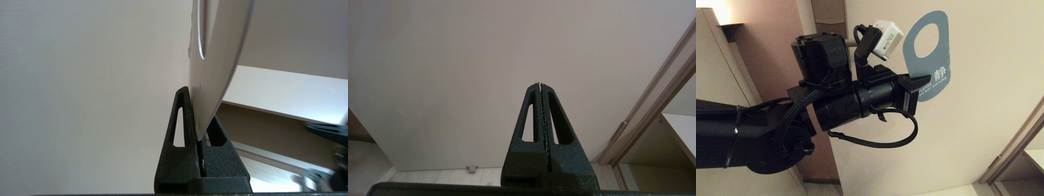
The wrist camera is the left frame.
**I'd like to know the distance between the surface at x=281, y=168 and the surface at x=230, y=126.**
~40.1 centimetres

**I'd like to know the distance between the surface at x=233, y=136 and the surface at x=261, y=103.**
~34.7 centimetres

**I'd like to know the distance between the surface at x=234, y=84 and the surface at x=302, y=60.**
~44.3 centimetres

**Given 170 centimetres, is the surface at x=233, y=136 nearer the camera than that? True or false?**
true

